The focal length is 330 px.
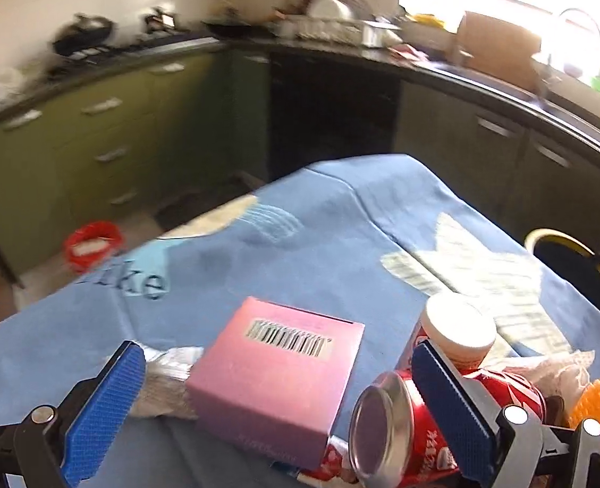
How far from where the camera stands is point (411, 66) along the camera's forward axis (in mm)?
887

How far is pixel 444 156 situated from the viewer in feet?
2.96

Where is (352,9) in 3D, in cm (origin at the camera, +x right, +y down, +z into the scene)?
(27.0, -110.5, 124.5)

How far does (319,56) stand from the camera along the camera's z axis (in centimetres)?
103.9

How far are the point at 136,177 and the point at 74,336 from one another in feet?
4.22

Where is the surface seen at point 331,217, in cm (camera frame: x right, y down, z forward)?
(3.5, -2.9, 35.3)

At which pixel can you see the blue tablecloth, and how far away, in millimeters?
(330, 225), 347 millimeters

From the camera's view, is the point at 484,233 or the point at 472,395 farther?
the point at 484,233

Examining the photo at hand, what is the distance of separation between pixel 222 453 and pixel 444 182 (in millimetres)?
973

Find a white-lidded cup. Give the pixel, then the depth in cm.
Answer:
[457,326], 15.9 cm

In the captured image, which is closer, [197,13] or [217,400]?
[217,400]

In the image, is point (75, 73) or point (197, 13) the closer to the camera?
point (75, 73)

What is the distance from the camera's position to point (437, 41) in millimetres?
1149

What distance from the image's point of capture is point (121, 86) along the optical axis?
1055mm

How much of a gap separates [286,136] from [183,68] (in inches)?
21.71

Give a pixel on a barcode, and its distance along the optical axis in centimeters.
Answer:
[289, 338], 17.4 centimeters

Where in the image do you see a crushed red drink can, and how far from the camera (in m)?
[415, 427], 0.112 m

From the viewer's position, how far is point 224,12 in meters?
1.61

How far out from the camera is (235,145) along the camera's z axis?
1.64 metres

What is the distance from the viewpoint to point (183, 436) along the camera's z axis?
17.7 cm

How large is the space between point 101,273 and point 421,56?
49.42 inches
